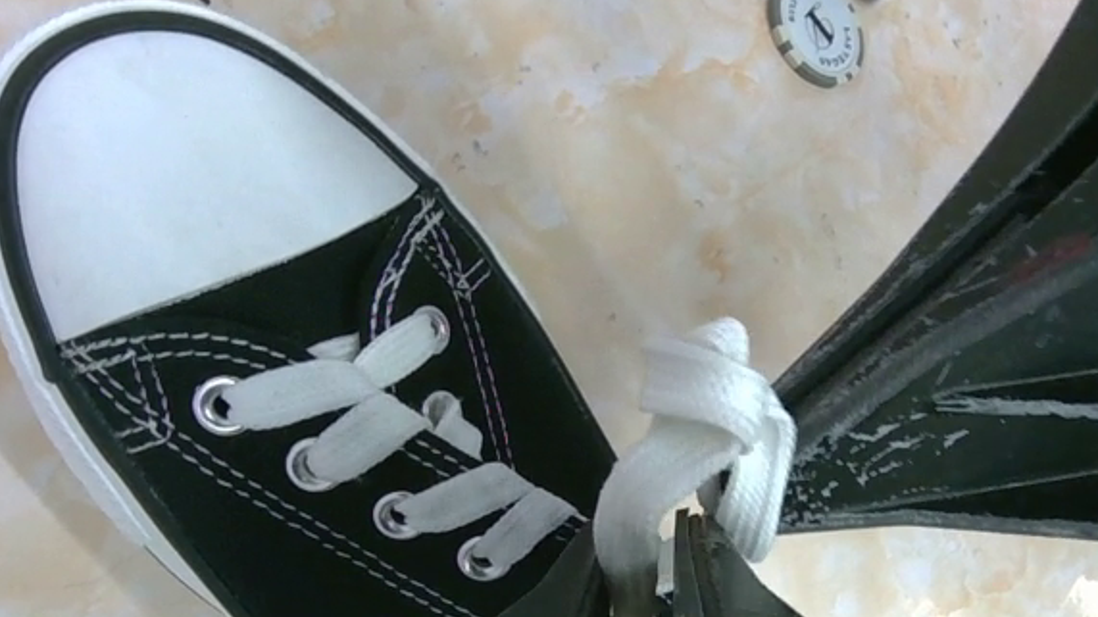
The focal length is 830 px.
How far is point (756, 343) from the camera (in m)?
0.248
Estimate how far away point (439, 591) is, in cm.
15.4
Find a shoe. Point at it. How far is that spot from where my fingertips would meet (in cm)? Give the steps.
Where the fingertips would meet: at (652, 537), depth ≈ 14.9 cm
Shoe: at (312, 408), depth ≈ 13.6 cm
Ahead = object depth − fingertip depth = 13.6 − 14.9 = -1.3 cm
Right of the fingertips ≈ -5.6 cm
Down from the fingertips ≈ -2.3 cm
Straight-line distance = √(ahead² + right² + down²) = √((-1.3)² + (-5.6)² + (-2.3)²) = 6.2 cm
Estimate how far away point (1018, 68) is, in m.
0.341
